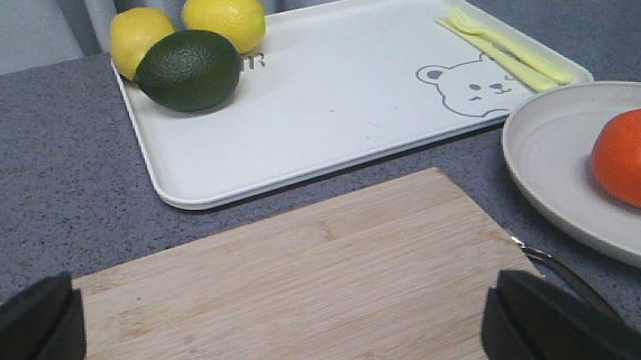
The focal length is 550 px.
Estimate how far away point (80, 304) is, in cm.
12.1
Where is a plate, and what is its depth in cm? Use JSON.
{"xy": [549, 132], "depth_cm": 42.6}
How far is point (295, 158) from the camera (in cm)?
41.5
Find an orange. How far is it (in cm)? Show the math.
Location: (616, 148)
Edges: (615, 117), (615, 197)
Size in pixels = 197 − 117 = 80 px
Physical size ≈ 5.3 cm
Depth = focal length × physical size / size in pixels = 550 × 5.3 / 80 = 36.4 cm
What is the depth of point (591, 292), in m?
0.313
